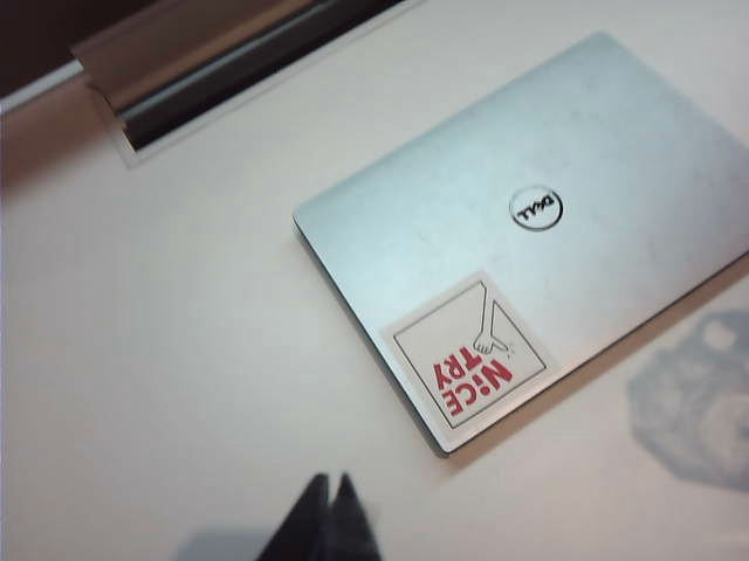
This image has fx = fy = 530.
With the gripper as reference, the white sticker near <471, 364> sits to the right.
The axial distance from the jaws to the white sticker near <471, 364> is 9 inches.
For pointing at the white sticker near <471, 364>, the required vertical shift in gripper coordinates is down.
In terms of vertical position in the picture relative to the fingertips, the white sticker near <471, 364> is further up.
